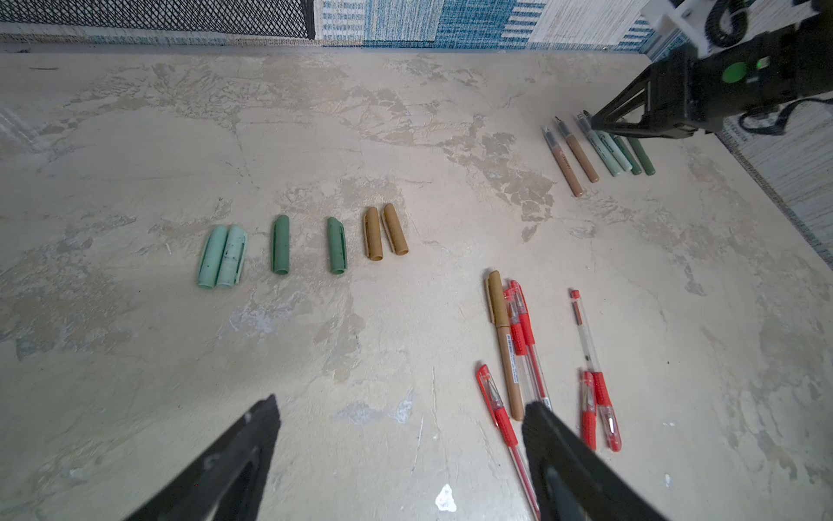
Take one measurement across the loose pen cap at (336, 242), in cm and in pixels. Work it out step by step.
Actual size ≈ 5.9 cm
Edge pixels: (334, 217), (339, 273)
Apparent size = √((339 - 334)² + (273 - 217)²) = 56 px
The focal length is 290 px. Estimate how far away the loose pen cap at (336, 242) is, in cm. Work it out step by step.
Depth = focal length · actual size / apparent size = 290 · 5.9 / 56 = 30.6 cm
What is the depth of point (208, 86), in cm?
36.8
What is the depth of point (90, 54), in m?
0.353
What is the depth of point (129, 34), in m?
0.367
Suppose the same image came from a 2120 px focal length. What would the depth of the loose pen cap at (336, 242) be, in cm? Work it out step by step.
Depth = focal length · actual size / apparent size = 2120 · 5.9 / 56 = 223.4 cm
